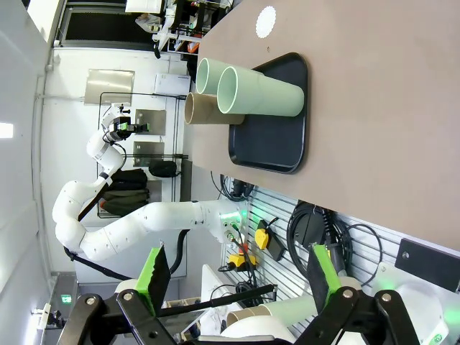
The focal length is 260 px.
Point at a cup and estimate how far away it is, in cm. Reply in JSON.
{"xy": [245, 93], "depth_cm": 42.4}
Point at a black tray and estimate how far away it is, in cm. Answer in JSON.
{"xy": [267, 143], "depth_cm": 61.6}
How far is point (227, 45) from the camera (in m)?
0.821
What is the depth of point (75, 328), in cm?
7.6
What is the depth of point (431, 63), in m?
0.247
